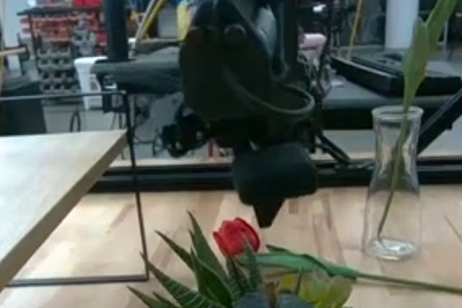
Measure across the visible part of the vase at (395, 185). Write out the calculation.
Physical size ≈ 15.7 cm
Endpoints: (389, 260), (402, 107)
Apparent size = sqrt((402 - 389)^2 + (260 - 107)^2) = 154 px
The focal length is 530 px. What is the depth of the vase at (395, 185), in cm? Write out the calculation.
Distance from the camera = focal length * physical size / apparent size = 530 * 15.7 / 154 = 54.0 cm
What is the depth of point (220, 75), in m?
0.329
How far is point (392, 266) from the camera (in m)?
0.537
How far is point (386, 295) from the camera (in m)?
0.484
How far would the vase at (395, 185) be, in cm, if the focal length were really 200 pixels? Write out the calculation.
Distance from the camera = focal length * physical size / apparent size = 200 * 15.7 / 154 = 20.4 cm
